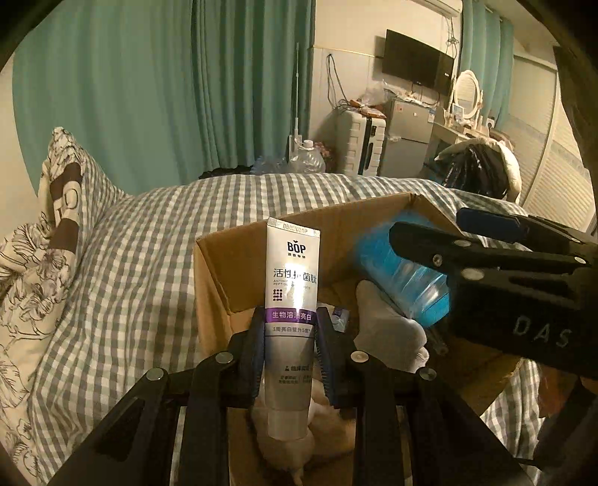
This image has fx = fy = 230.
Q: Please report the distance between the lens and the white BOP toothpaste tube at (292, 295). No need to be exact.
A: 11 cm.
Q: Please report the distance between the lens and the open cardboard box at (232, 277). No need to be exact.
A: 19 cm.
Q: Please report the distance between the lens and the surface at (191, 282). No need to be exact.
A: 24 cm.
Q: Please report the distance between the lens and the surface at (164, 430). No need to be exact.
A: 5 cm.
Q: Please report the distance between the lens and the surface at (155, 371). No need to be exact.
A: 6 cm.
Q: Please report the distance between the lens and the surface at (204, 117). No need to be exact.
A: 154 cm.
